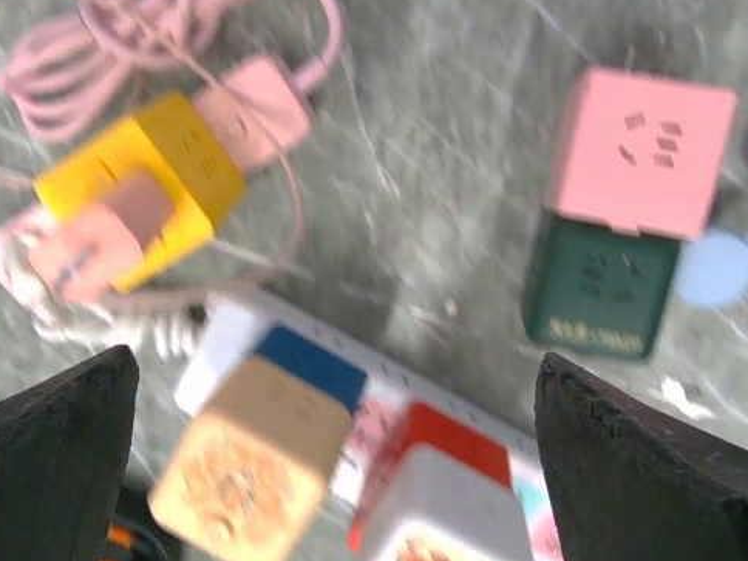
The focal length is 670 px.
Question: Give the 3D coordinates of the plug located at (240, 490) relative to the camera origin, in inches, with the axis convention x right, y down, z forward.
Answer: (-1.8, 3.0, 9.6)

